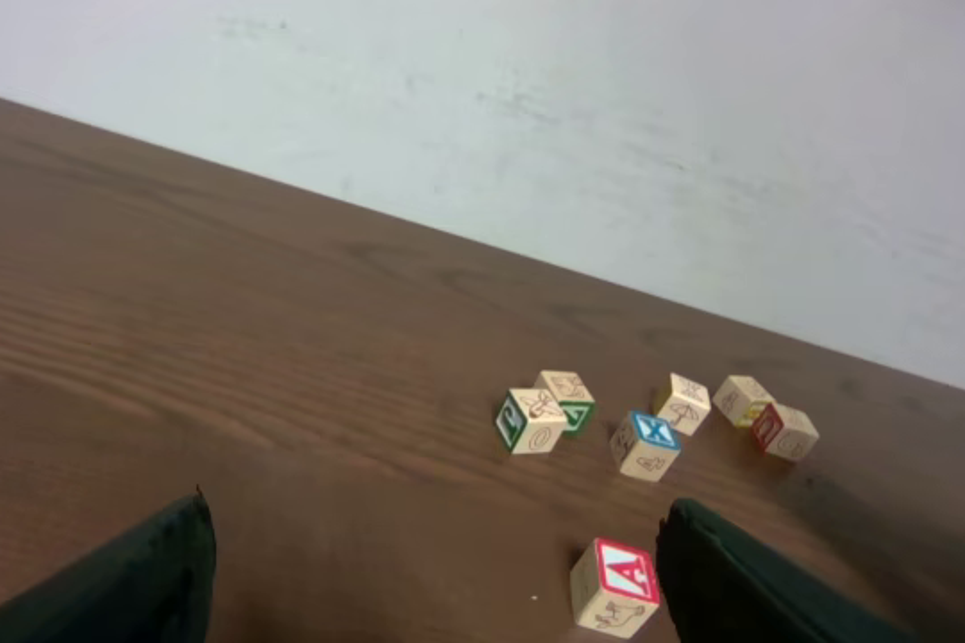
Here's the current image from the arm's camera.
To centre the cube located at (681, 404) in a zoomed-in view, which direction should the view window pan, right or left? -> Right.
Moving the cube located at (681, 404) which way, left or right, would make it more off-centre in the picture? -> Right.
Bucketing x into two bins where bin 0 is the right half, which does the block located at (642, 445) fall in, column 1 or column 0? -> Column 0.
